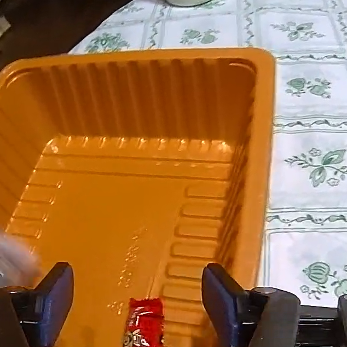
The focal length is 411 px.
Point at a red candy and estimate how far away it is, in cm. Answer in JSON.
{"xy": [143, 324], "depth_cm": 20.6}
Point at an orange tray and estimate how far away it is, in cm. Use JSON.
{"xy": [259, 146], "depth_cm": 20.6}
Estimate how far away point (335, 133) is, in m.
0.279
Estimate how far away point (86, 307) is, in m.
0.241
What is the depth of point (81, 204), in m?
0.294
